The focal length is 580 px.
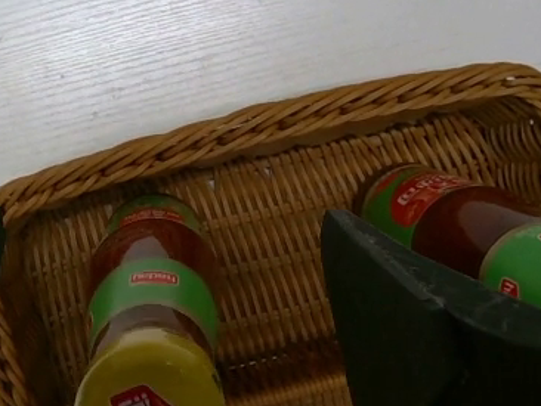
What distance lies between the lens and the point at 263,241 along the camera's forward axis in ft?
1.064

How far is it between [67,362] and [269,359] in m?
0.110

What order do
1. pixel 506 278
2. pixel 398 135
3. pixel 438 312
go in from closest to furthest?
pixel 438 312, pixel 506 278, pixel 398 135

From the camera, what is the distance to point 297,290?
0.331 meters

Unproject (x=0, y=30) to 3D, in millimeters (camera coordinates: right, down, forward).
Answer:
(-146, -93, 291)

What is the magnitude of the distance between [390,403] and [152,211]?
15.8cm

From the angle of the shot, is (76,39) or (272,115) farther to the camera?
(76,39)

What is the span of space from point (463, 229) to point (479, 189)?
0.032 meters

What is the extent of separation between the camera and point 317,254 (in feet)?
1.081

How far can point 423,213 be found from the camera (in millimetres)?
253

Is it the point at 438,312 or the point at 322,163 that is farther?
the point at 322,163

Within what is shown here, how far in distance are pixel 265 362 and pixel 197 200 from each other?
9.4 cm

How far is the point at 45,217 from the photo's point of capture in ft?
0.970

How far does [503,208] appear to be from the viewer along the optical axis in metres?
0.227

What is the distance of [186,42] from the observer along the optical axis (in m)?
0.312

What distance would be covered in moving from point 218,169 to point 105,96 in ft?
0.240

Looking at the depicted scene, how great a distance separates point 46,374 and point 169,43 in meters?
0.186

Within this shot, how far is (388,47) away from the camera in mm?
334

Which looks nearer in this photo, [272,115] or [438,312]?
[438,312]

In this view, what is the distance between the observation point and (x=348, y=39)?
33.0 centimetres

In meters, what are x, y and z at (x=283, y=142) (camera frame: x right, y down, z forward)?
(0.006, -0.030, 0.287)

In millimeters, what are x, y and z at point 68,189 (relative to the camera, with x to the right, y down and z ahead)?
(-89, -6, 248)

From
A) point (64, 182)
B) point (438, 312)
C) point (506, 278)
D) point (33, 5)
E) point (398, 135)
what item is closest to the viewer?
point (438, 312)
